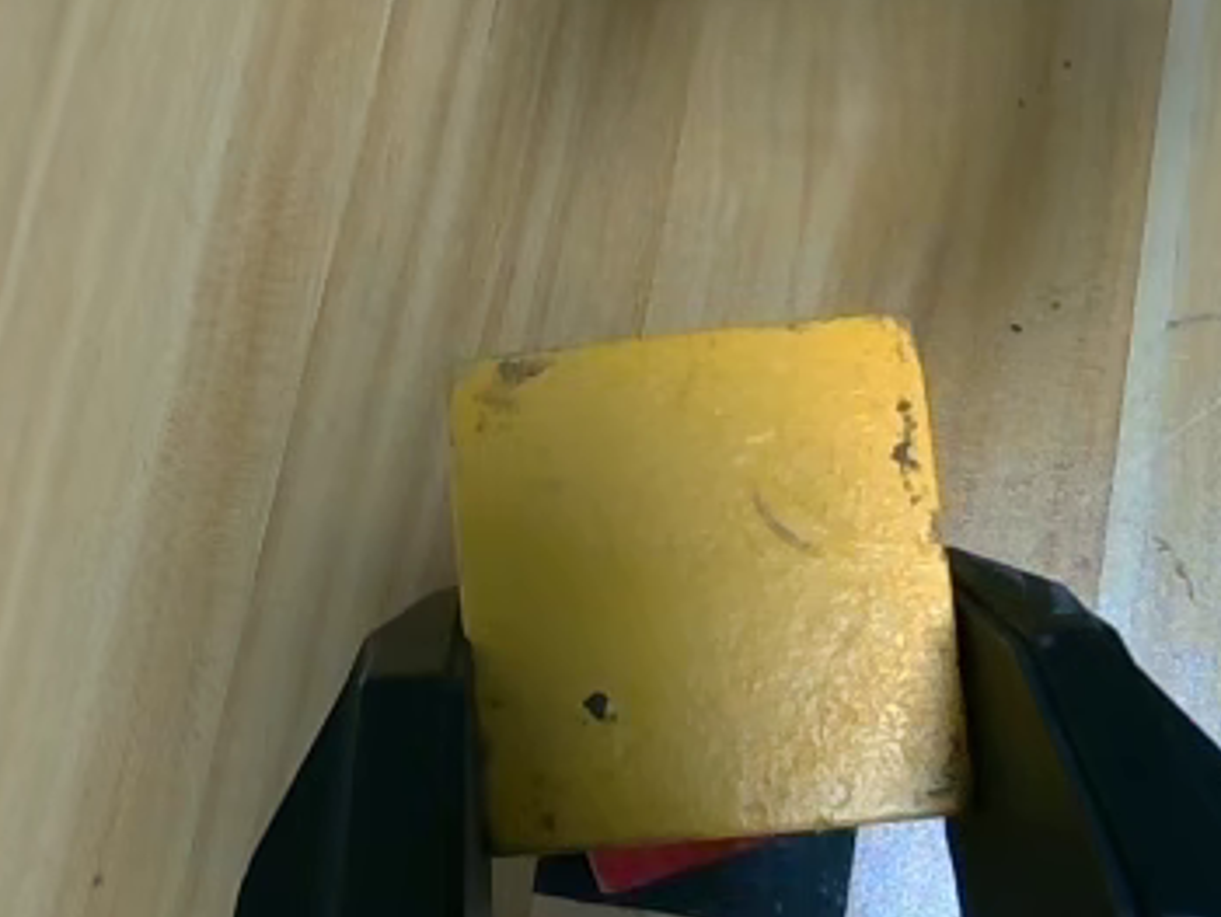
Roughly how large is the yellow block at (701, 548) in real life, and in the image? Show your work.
True size ≈ 4.1 cm
Edges: (680, 335), (730, 835)
Apparent size = √((730 − 680)² + (835 − 335)²) = 502 px
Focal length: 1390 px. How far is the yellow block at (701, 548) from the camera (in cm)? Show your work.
Depth = focal length × true size / apparent size = 1390 × 4.1 / 502 = 11.4 cm
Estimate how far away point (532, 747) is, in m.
0.112
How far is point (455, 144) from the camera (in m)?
0.245
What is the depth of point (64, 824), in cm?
23.0
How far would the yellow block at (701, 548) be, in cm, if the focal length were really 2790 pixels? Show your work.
Depth = focal length × true size / apparent size = 2790 × 4.1 / 502 = 22.8 cm
